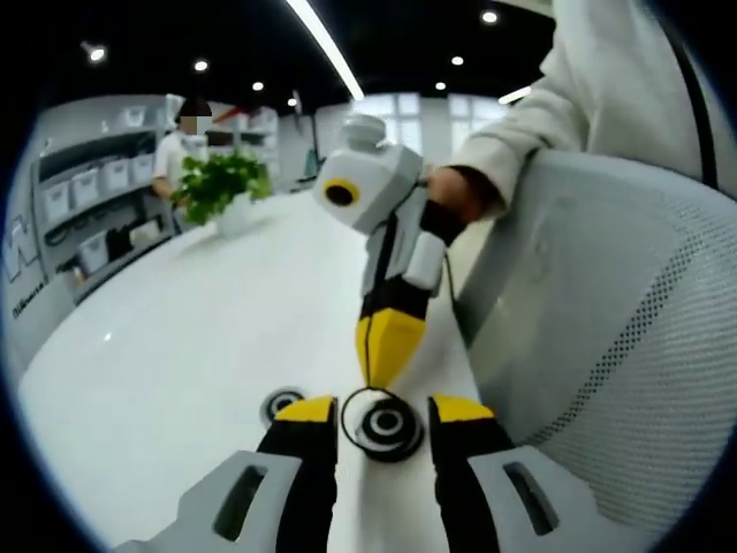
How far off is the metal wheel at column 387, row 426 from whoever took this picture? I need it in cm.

Roughly 12.8 cm.

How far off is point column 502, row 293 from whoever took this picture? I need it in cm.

Roughly 21.3 cm.

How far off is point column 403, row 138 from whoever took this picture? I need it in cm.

Roughly 448.9 cm.

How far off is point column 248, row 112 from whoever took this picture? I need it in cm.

Roughly 293.3 cm.

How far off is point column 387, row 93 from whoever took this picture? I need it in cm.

Roughly 409.4 cm.

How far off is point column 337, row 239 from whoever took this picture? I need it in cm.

Roughly 51.5 cm.

